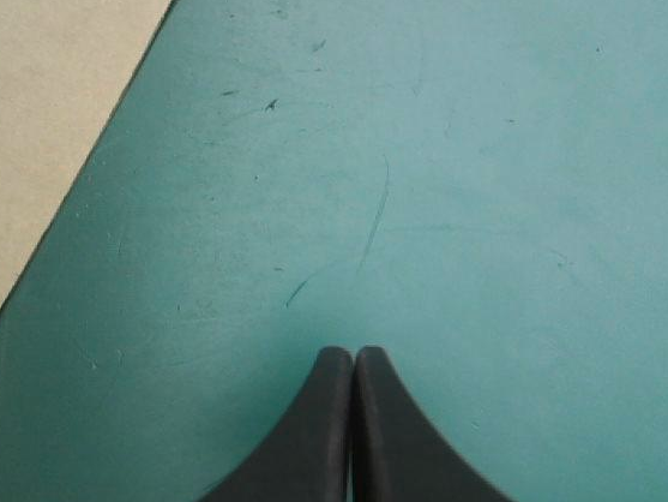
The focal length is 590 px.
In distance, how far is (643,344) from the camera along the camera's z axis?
0.784 feet

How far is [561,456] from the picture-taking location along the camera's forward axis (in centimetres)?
23.1

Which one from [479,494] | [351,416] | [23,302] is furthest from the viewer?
[23,302]

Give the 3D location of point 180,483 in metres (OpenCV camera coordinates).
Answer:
(-0.056, 0.085, 0.223)

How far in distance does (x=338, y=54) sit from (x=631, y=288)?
15.6 centimetres

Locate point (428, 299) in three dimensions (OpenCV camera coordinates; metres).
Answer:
(0.038, 0.019, 0.238)

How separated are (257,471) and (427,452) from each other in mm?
23

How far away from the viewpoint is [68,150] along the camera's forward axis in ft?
0.783

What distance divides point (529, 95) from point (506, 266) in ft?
0.247

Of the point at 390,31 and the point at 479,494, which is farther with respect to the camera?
the point at 390,31

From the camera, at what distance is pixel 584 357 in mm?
237

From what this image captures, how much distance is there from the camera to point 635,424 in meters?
0.234

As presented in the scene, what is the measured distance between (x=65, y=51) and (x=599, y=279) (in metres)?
0.237

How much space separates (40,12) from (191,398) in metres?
0.169

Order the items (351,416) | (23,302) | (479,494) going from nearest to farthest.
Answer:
(479,494)
(351,416)
(23,302)

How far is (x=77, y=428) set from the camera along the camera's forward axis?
22.4 centimetres

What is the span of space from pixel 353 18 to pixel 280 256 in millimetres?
108

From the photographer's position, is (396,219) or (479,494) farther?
(396,219)

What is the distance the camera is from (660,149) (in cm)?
25.2

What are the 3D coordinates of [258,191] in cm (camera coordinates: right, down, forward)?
(-3.1, -2.4, 24.1)

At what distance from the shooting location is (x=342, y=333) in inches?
9.21

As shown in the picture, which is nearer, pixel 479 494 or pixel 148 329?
pixel 479 494

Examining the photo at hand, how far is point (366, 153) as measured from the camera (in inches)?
9.67
